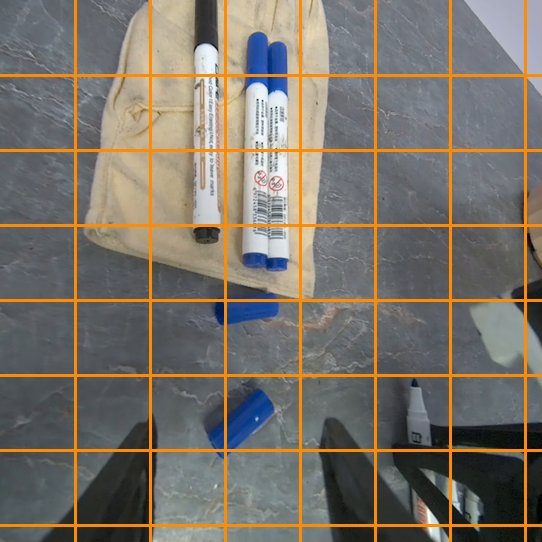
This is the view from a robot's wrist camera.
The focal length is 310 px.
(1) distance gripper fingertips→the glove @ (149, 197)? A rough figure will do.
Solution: Something like 11 cm.
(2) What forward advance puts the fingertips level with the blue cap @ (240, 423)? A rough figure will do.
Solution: That'd be 4 cm.
